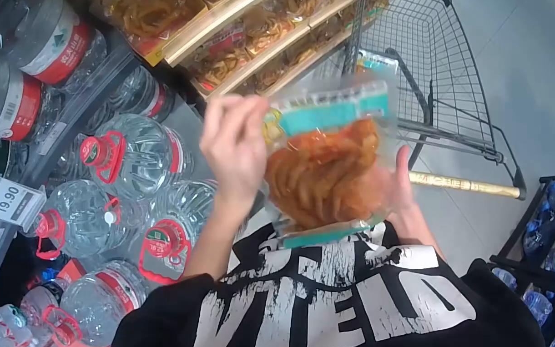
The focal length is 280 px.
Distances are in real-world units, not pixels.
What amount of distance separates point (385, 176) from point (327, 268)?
0.536 feet

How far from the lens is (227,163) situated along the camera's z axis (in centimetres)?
27.8

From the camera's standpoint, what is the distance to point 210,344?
219mm

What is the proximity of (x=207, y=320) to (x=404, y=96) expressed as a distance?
43.30 inches

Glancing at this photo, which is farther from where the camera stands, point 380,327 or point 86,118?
point 86,118

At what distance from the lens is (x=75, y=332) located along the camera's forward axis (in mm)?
521

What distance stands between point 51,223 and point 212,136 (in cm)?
57.1

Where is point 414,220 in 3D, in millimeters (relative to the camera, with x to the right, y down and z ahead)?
(212, 74, 394)

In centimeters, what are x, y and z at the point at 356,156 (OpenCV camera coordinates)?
(9.4, -2.1, 32.5)

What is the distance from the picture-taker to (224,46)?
79.7 cm

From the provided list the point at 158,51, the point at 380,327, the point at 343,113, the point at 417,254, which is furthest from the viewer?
the point at 158,51

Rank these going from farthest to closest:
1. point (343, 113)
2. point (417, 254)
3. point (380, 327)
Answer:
point (417, 254) → point (343, 113) → point (380, 327)

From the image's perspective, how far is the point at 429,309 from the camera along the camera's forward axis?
8.51 inches

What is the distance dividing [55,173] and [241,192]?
902mm

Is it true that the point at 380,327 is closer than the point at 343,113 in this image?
Yes

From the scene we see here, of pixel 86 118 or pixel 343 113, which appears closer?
pixel 343 113

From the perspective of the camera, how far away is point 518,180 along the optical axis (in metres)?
0.533

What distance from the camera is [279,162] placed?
1.078 ft

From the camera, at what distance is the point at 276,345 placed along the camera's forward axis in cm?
21.5

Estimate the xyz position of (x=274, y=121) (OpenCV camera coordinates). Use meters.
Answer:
(-0.003, -0.056, 0.303)

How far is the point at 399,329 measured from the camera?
198mm

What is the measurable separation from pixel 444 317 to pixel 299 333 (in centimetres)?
13.8

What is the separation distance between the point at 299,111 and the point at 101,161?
1.548 feet
